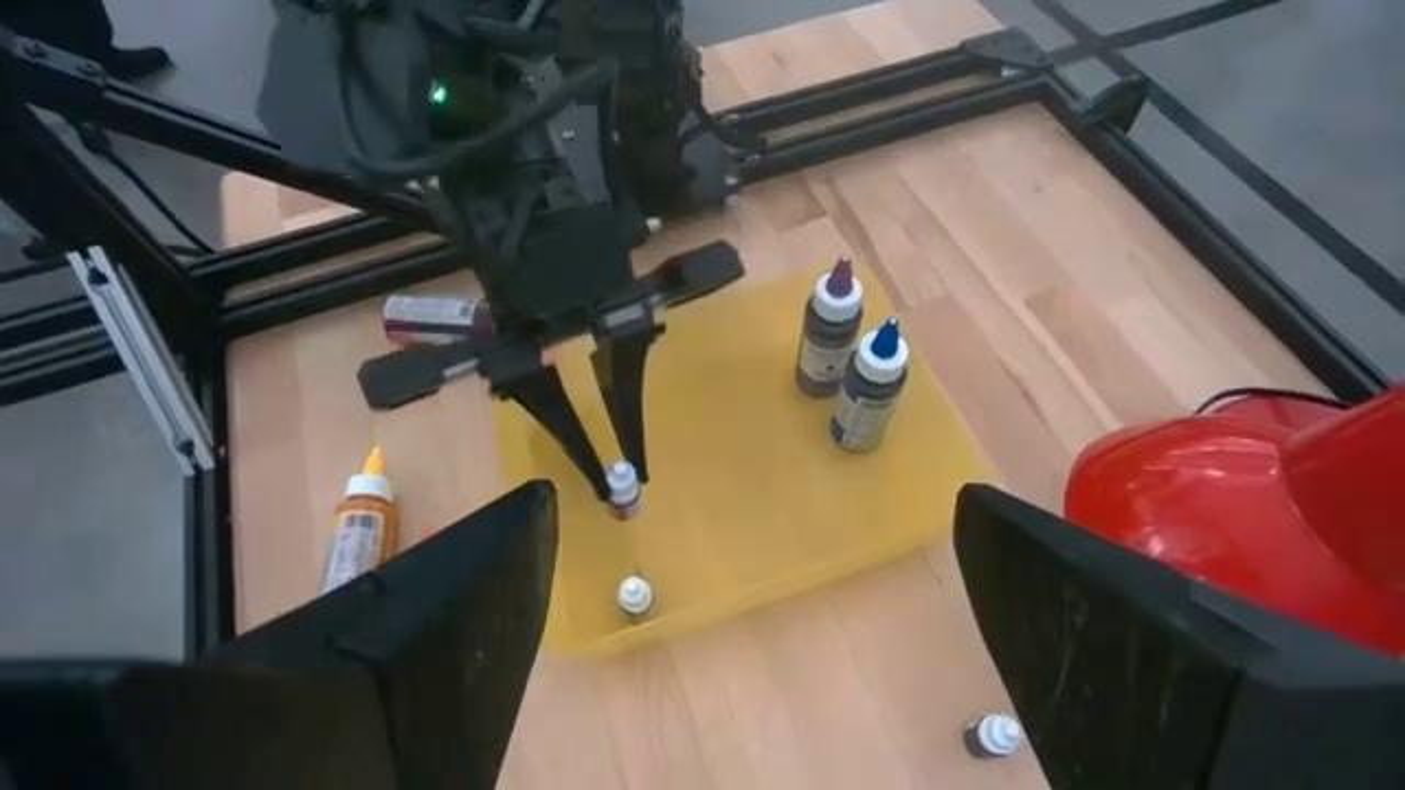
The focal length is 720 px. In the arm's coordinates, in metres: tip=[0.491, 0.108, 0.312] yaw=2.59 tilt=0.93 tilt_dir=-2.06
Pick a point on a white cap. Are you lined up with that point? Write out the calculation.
White cap: pixel (637, 593)
Going straight down, the gripper lands at: (766, 751)
Error right in the image ≈ -0.068 m
Error up in the image ≈ 0.077 m
Image right, in the arm's axes = (cos(yaw), sin(yaw)) = (cos(2.59), sin(2.59)) = (-0.852, 0.524)
Image up, in the arm's axes = (-sin(yaw), cos(yaw)) = (-0.524, -0.852)
Move = error right × image right + error up × image up = -0.068 × (-0.852, 0.524) + 0.077 × (-0.524, -0.852) = (0.018, -0.101) m
Target = tip + move = (0.491, 0.108) + (0.018, -0.101) = (0.509, 0.007) m
Length of the move = √(0.018² + (-0.101)²) = 0.103 m
Lined up (within 0.02 m)? 0.103 ≥ 0.02, so no
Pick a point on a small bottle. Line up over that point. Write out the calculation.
Small bottle: pixel (837, 299)
Going straight down, the gripper lands at: (766, 751)
Error right in the image ≈ 0.051 m
Error up in the image ≈ 0.225 m
Image right, in the arm's axes = (cos(yaw), sin(yaw)) = (cos(2.59), sin(2.59)) = (-0.852, 0.524)
Image up, in the arm's axes = (-sin(yaw), cos(yaw)) = (-0.524, -0.852)
Move = error right × image right + error up × image up = 0.051 × (-0.852, 0.524) + 0.225 × (-0.524, -0.852) = (-0.161, -0.165) m
Target = tip + move = (0.491, 0.108) + (-0.161, -0.165) = (0.330, -0.057) m
Length of the move = √((-0.161)² + (-0.165)²) = 0.231 m
Lined up before moving (within 0.02 m)? 0.231 ≥ 0.02, so no
